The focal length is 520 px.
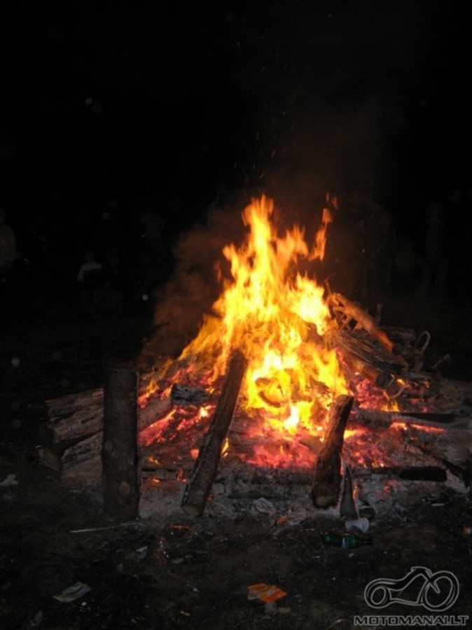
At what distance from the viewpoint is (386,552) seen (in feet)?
13.4

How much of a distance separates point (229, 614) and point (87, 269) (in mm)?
10958

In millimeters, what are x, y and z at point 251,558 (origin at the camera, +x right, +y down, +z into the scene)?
(117, 1887, 4035)

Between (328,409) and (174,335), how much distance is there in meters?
5.67

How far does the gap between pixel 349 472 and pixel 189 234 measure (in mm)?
10169

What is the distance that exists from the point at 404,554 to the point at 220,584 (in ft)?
4.80

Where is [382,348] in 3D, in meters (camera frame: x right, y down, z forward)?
(1.97, 0.45, 7.02)

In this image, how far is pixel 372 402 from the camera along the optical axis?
6.48 m

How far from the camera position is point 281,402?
6129mm

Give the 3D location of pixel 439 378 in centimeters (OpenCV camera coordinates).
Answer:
(266, 83, 681)

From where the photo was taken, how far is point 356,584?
373cm

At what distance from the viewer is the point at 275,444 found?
5.48m

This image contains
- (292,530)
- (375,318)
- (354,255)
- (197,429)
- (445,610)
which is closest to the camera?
(445,610)

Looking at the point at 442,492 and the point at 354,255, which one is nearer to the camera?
the point at 442,492

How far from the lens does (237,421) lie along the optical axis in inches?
229

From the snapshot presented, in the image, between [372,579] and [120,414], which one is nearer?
[372,579]

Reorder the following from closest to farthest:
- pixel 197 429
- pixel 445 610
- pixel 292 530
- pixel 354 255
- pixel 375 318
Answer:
pixel 445 610 → pixel 292 530 → pixel 197 429 → pixel 375 318 → pixel 354 255

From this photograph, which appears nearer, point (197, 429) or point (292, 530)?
point (292, 530)

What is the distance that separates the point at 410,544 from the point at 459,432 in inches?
89.6

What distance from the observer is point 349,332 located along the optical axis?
7430 millimetres

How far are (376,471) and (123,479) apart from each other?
240cm

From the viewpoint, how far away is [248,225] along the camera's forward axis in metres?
8.16

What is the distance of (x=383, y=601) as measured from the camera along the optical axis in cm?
357
